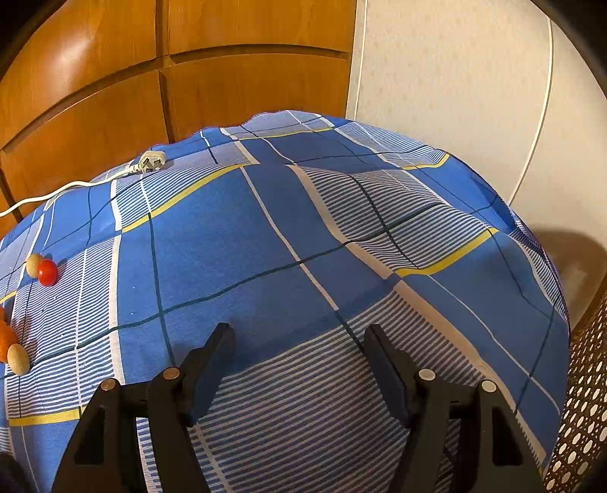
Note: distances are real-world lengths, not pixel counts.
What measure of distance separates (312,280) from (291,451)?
0.096 metres

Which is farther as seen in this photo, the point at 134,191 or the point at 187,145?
the point at 187,145

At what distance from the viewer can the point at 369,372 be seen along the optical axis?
103mm

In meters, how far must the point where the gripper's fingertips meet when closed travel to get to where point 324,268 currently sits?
0.041

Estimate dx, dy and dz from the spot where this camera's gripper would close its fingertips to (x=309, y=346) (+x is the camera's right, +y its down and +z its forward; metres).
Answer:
(0.004, 0.005, -0.016)

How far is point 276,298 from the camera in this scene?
13.1cm

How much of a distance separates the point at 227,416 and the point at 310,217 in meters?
0.144

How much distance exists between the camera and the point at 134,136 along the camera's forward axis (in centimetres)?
27.1

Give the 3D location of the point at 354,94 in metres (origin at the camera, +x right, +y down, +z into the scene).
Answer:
(0.127, -0.384, 0.414)

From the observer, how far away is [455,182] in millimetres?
256

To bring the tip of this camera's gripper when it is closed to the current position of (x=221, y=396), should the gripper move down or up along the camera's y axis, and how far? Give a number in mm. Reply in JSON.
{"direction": "down", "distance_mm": 25}

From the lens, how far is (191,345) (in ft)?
0.356

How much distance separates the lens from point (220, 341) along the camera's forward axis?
3.63 inches

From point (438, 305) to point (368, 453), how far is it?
0.083 m

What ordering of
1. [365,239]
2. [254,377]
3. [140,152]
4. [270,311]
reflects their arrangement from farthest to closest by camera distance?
[140,152], [365,239], [270,311], [254,377]

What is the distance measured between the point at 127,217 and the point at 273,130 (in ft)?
0.867

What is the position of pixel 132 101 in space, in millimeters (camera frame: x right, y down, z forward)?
(-263, -260, 228)

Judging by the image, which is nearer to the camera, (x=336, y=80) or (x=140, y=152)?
(x=140, y=152)

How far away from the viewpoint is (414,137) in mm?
348

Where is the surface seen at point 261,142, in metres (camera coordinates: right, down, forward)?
(-0.052, -0.169, 0.289)

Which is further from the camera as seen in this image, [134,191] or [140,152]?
[140,152]

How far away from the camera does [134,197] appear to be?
0.579 ft

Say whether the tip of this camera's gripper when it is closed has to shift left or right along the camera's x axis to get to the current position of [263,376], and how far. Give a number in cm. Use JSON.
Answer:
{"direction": "left", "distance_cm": 1.8}

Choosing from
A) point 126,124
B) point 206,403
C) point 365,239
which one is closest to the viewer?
point 206,403

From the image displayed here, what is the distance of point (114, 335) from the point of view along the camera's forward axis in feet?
0.340

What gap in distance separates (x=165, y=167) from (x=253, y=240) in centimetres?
19.1

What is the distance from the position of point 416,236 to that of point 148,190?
0.238 m
